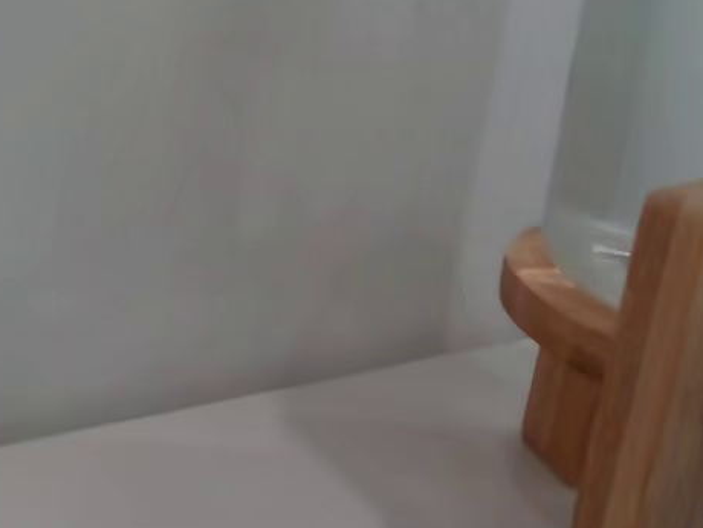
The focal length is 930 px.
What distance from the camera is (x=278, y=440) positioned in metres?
0.36

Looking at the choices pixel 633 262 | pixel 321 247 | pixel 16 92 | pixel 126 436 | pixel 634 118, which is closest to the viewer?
pixel 633 262

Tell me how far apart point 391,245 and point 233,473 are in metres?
0.14

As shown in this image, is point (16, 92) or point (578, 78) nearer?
point (578, 78)

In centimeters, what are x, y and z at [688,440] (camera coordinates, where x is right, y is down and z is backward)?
(7.2, 3.8, -19.6)

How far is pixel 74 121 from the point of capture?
12.45 inches

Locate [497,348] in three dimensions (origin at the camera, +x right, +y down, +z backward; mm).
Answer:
(75, 43, -477)

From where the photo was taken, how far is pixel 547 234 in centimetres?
26.9

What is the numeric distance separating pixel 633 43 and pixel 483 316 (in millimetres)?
261

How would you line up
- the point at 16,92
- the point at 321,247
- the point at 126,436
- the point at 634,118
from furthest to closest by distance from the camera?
the point at 321,247 → the point at 126,436 → the point at 16,92 → the point at 634,118

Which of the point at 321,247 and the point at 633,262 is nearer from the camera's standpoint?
the point at 633,262

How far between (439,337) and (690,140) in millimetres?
246

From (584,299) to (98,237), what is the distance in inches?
7.14

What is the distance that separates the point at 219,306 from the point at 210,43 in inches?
4.13

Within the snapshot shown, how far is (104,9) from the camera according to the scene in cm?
30.9

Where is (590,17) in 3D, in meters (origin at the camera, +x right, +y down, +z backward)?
(0.064, -0.065, -0.250)

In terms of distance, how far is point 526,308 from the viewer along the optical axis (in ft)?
0.80

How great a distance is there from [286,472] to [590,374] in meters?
0.15

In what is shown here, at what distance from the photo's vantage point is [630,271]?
0.18 meters

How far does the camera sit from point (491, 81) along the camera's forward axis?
43.0 centimetres

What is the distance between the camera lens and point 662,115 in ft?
0.78

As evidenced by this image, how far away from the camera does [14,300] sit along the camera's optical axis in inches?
12.86

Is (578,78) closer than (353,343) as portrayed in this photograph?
Yes
